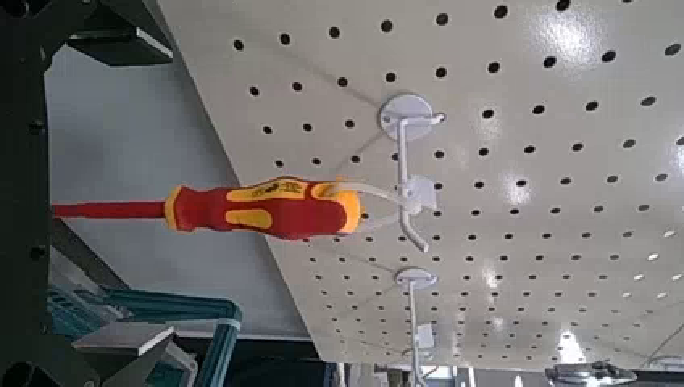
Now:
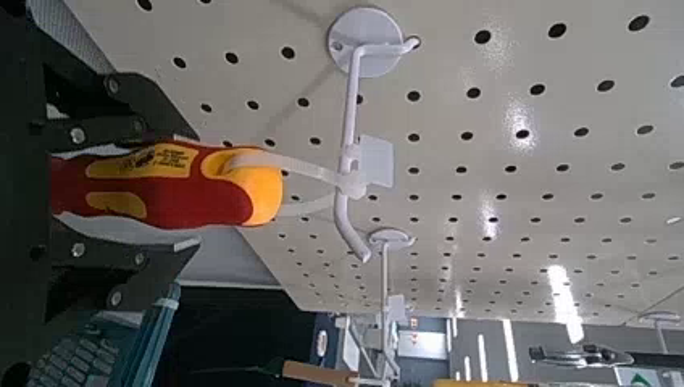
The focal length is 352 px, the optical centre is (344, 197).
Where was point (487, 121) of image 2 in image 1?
[495, 173]
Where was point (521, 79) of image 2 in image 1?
[518, 142]
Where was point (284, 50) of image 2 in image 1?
[347, 122]
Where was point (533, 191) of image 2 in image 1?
[534, 230]
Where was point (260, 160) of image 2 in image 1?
[351, 187]
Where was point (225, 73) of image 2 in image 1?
[300, 138]
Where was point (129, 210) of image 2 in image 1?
[256, 223]
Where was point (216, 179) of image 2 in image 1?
[322, 200]
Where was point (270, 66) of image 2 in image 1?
[335, 133]
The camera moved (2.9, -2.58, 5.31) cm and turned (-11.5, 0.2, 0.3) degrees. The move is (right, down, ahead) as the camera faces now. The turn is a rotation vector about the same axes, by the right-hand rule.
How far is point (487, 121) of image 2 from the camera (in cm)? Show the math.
Same point in image 1: (495, 173)
Lens distortion: small
With the camera's turn undone = (495, 173) rotated by (11.5, -0.2, -0.3) degrees = (498, 99)
Disparity in y = 99 - 121 = -22 px
Pixels from centre = 99 - 197 = -98 px
Depth = (focal length * move down - pixels from centre * move ahead) / disparity = (352 * (-2.58) - (-98) * 5.31) / (-22) = (-908.16 - (-520.38)) / (-22) = -387.78 / (-22) = 17.6 cm
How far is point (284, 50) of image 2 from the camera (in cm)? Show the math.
Same point in image 1: (347, 122)
Lens distortion: small
With the camera's turn undone = (347, 122) rotated by (11.5, -0.2, -0.3) degrees = (345, 44)
Disparity in x = 345 - 284 = 61 px
Pixels from centre = 345 - 344 = 1 px
Depth = (focal length * move right - pixels from centre * move ahead) / disparity = (352 * 2.9 - 1 * 5.31) / 61 = (1020.8 - 5.31) / 61 = 1015.49 / 61 = 16.6 cm
